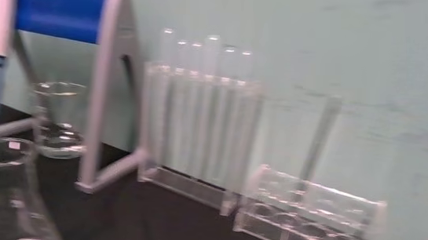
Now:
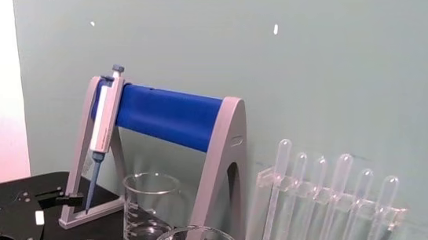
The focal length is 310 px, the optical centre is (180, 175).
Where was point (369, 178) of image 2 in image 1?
[232, 55]
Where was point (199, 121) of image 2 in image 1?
[88, 13]
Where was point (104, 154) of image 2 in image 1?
[4, 58]
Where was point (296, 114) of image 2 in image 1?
[181, 10]
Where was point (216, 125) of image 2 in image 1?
[103, 15]
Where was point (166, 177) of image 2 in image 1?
[74, 85]
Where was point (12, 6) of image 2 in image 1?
out of view
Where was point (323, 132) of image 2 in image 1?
[203, 26]
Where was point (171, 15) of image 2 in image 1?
out of view
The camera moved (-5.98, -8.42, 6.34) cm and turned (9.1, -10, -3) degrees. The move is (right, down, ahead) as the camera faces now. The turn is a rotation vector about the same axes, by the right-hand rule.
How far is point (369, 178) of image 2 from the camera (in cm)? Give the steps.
Same point in image 1: (232, 55)
Lens distortion: small
Without the rotation = (232, 55) rotated by (-9.1, 10, 3) degrees = (291, 109)
Disparity in x = 291 - 369 = -78 px
Pixels from centre = 291 - 180 = 111 px
Depth = (focal length * move right - pixels from centre * move ahead) / disparity = (310 * (-5.98) - 111 * 6.34) / (-78) = (-1853.8 - 703.74) / (-78) = -2557.54 / (-78) = 32.8 cm
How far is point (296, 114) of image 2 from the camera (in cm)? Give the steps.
Same point in image 1: (181, 10)
Lens distortion: small
Without the rotation = (181, 10) rotated by (-9.1, 10, 3) degrees = (241, 68)
Disparity in x = 241 - 296 = -55 px
Pixels from centre = 241 - 180 = 61 px
Depth = (focal length * move right - pixels from centre * move ahead) / disparity = (310 * (-5.98) - 61 * 6.34) / (-55) = (-1853.8 - 386.74) / (-55) = -2240.54 / (-55) = 40.7 cm
